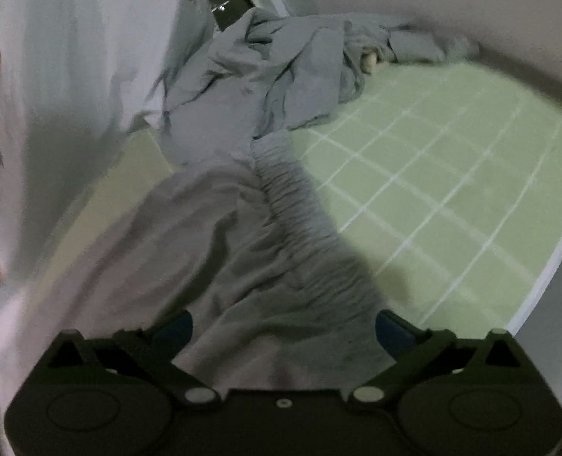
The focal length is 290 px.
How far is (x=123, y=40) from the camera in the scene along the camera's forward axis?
38.3cm

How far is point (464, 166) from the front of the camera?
198 mm

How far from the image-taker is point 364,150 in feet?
0.829

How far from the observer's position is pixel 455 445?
3.2cm

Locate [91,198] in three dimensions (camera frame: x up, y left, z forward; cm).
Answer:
(6.6, 40.1, 50.9)

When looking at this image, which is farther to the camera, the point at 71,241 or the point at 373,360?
the point at 71,241

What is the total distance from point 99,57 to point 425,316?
0.631 meters

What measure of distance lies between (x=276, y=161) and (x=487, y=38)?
1.109ft

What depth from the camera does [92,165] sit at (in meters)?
0.539

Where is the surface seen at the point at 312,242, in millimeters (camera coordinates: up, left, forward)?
(-11, -23, 216)

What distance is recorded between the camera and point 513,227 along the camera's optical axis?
0.156 m

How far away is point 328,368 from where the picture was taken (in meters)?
0.159

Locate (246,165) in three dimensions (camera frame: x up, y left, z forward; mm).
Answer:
(63, 35, 283)

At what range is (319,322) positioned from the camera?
0.594 feet

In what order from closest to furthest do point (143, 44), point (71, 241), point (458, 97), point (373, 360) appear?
point (373, 360), point (458, 97), point (143, 44), point (71, 241)

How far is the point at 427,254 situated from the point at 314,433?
0.549 feet

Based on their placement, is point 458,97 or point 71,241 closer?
point 458,97

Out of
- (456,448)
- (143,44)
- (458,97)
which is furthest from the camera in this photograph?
(143,44)

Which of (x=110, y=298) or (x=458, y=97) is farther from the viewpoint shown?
(x=110, y=298)

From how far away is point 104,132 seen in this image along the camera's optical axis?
1.691 ft

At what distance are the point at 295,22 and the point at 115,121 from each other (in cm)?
42.7

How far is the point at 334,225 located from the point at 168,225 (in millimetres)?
196

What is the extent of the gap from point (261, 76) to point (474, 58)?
0.910 feet
